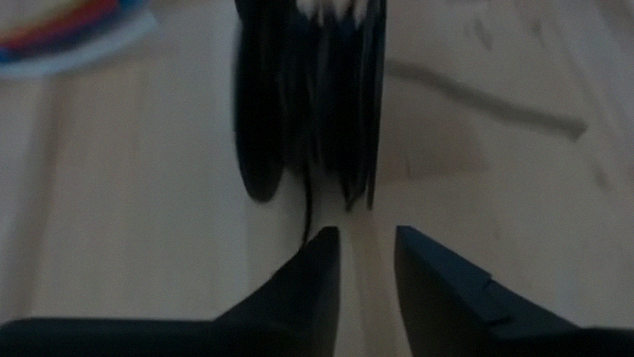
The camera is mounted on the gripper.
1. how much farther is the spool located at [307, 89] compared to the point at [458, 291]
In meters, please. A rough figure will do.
Approximately 0.05 m.
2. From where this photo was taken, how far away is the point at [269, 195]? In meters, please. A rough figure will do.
Approximately 0.14 m.
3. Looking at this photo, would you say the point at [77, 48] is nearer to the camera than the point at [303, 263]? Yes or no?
No.
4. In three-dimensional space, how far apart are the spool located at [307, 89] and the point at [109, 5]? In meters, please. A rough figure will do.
Approximately 0.12 m.
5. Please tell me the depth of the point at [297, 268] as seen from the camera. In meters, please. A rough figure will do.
Approximately 0.08 m.
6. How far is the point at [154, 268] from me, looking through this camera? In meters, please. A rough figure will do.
Approximately 0.14 m.
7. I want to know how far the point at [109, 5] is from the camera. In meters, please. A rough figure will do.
Approximately 0.18 m.
